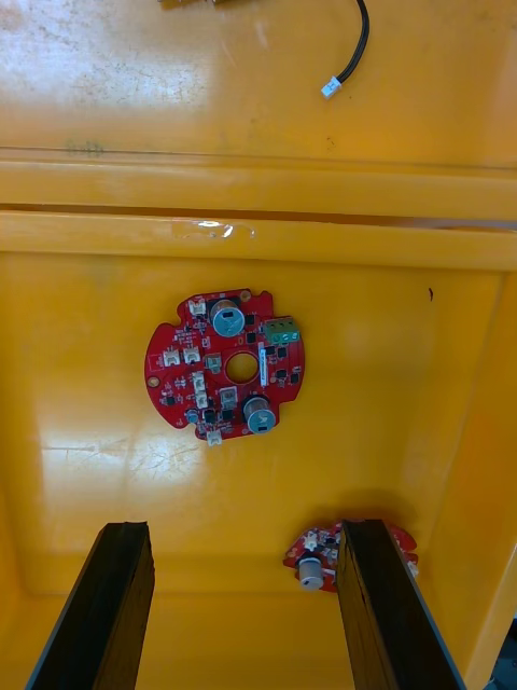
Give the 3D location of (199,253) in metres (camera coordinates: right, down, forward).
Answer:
(-0.019, -0.031, 0.162)

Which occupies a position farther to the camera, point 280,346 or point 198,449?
point 198,449

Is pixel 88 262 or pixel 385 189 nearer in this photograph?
pixel 385 189

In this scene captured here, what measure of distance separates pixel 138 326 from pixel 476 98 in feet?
0.680

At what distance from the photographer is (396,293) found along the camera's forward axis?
0.239m

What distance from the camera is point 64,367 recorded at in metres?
0.247

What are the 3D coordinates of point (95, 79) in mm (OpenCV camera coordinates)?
(-71, -118, 194)

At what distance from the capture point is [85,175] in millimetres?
149

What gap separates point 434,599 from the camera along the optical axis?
30.4 cm

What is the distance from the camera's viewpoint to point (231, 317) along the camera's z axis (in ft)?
0.702

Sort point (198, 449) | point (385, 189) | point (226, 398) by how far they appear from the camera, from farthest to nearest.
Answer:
point (198, 449) > point (226, 398) > point (385, 189)

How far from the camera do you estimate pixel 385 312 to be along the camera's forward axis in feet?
0.795

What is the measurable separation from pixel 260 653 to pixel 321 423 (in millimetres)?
182

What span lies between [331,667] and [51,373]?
0.929 feet

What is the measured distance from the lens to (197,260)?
22.6cm

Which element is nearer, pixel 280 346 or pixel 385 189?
pixel 385 189

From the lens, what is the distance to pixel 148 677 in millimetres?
289

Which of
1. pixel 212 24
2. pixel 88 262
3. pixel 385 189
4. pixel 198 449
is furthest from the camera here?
pixel 198 449

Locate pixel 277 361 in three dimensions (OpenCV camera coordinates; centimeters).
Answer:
(1.7, 1.6, 24.3)

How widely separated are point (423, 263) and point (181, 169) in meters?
0.099

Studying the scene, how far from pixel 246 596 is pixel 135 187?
309 millimetres

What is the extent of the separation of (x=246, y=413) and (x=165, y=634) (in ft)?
0.638

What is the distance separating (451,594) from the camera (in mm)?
284
